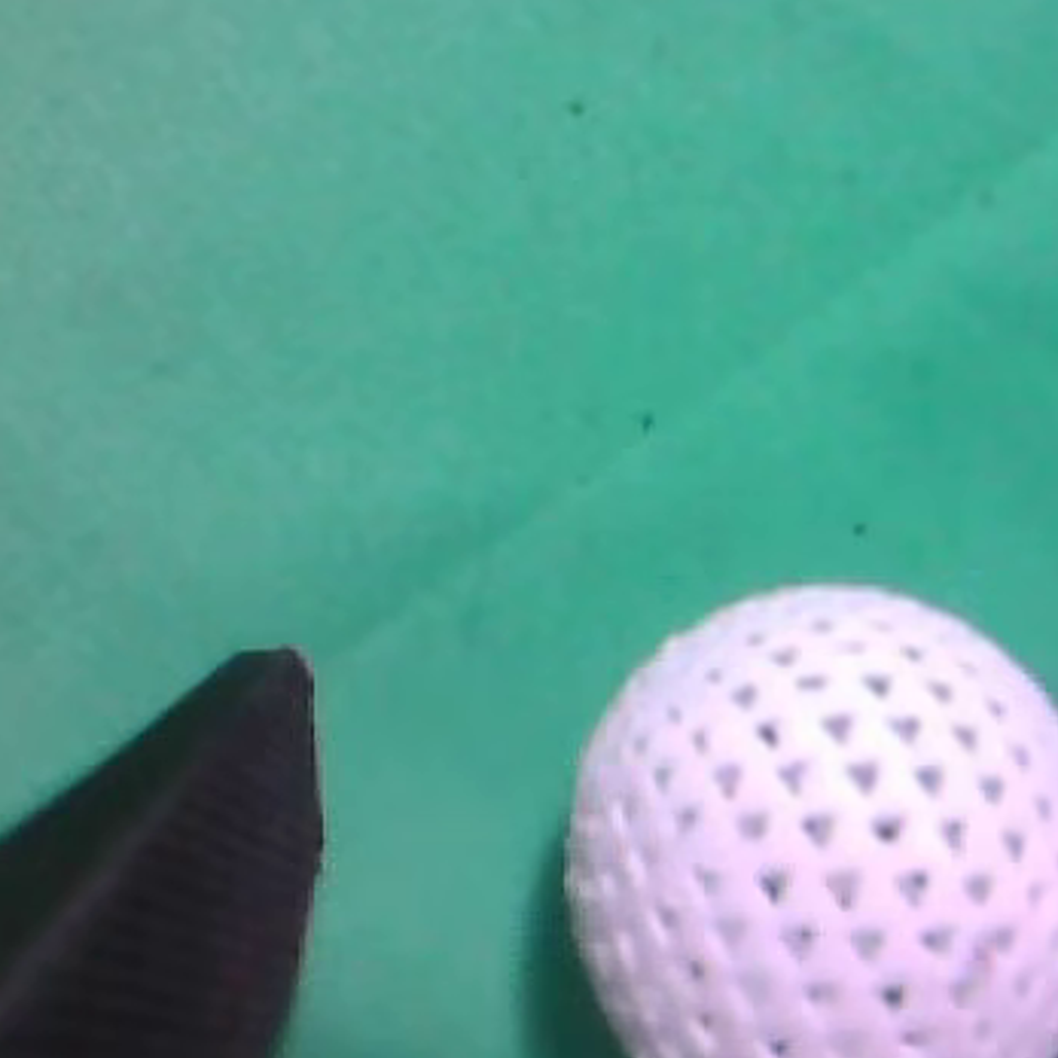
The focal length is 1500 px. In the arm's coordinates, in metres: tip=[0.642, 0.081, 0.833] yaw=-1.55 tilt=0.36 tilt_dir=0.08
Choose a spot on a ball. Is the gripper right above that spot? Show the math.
Ball: at (839, 858)
Spot straight below the gripper: (732, 768)
Offset right in the image: about 0.007 m
Offset up in the image: about 0.001 m
Image right, in the arm's axes = (cos(yaw), sin(yaw)) = (cos(-1.55), sin(-1.55)) = (0.021, -1.000)
Image up, in the arm's axes = (-sin(yaw), cos(yaw)) = (1.000, 0.021)
Move = offset right * image right + offset up * image up = 0.007 * (0.021, -1.000) + 0.001 * (1.000, 0.021) = (0.001, -0.007) m
Goal = tip + move = (0.642, 0.081) + (0.001, -0.007) = (0.643, 0.074) m
Distance to move = sqrt(0.001^2 + (-0.007)^2) = 0.007 m
Lined up (within 0.02 m)? 0.007 < 0.02, so yes
